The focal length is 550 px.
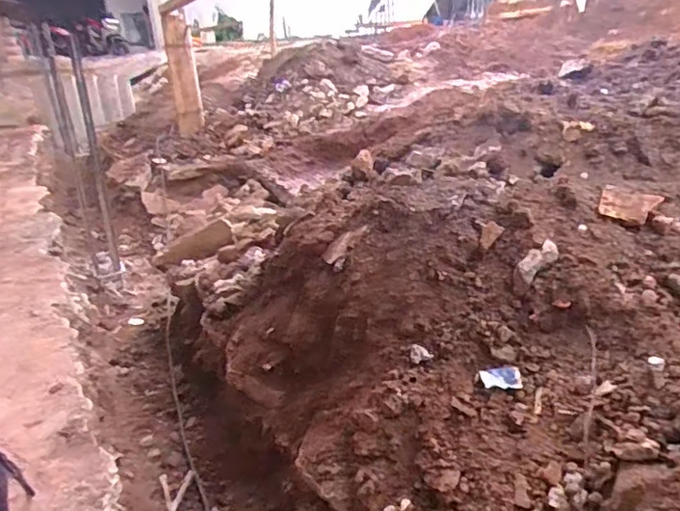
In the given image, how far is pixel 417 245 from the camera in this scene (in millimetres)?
985

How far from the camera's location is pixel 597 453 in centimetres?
73.0

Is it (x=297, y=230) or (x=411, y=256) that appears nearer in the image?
(x=411, y=256)

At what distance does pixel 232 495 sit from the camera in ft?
3.898

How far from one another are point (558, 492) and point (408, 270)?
0.406 meters

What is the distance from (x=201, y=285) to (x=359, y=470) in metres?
0.848

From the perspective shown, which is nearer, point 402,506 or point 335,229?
point 402,506

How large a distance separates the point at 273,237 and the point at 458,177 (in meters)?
0.679

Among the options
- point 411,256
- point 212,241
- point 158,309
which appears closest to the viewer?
point 411,256

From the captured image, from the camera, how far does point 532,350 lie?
2.798ft

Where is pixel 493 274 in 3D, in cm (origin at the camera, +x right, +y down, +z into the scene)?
(25.4, 3.1, 91.5)

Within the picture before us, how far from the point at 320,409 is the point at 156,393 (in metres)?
0.773

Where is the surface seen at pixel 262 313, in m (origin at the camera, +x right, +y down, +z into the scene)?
(-0.170, 0.128, 1.214)

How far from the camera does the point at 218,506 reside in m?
1.184

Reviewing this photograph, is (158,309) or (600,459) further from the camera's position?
(158,309)

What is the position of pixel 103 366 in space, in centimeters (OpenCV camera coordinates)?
(-72.8, 34.2, 170.6)

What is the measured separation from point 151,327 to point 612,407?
1.638 meters

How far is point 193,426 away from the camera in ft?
4.731

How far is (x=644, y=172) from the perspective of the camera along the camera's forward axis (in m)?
0.952

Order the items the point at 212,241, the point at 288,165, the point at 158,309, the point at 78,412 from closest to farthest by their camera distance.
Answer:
the point at 78,412 < the point at 212,241 < the point at 158,309 < the point at 288,165

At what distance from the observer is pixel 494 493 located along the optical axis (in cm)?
74.9

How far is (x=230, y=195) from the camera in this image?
2859 millimetres

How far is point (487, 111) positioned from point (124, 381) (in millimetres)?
1293
